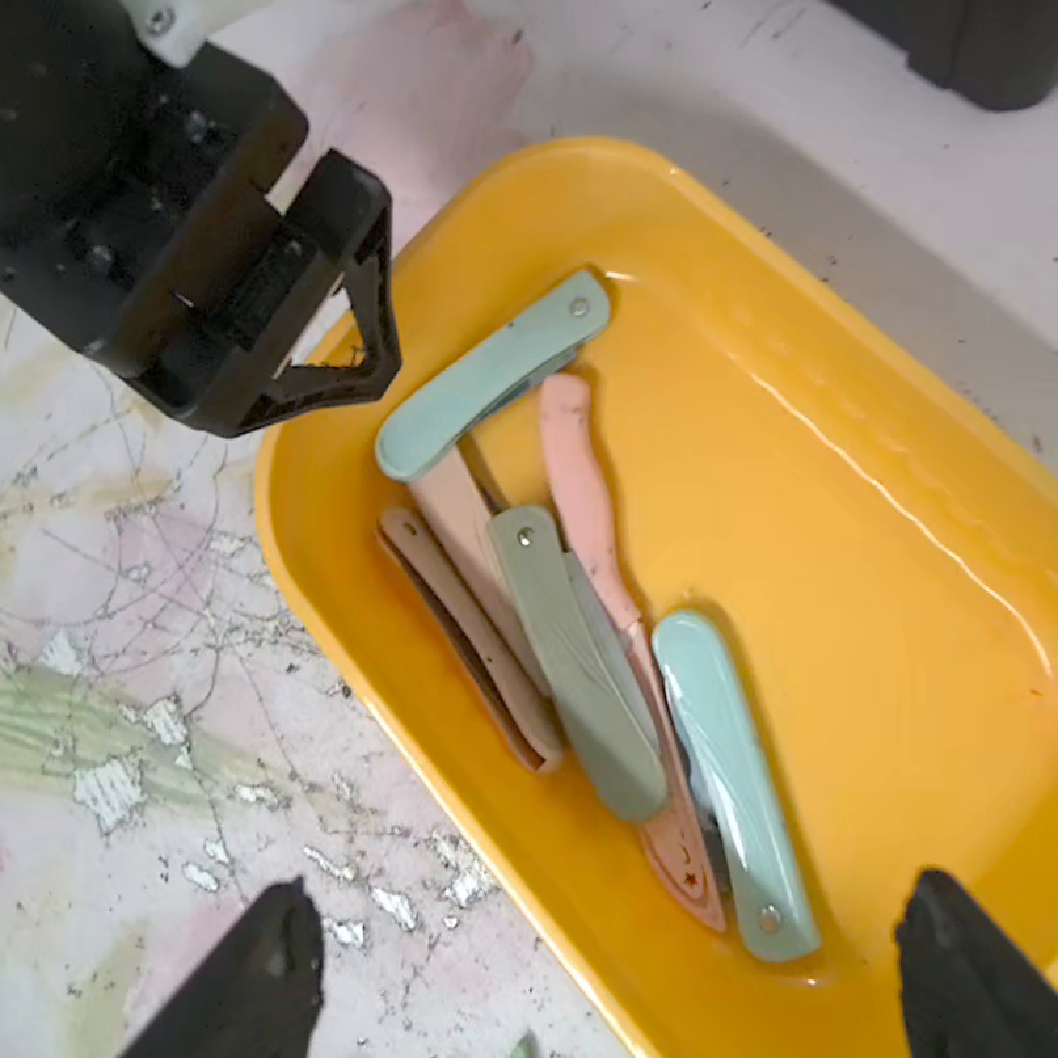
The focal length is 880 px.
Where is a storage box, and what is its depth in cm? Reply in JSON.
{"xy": [914, 531], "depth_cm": 28.0}
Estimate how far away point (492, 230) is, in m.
0.286
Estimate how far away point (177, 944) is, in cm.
30.2
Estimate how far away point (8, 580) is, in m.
0.350
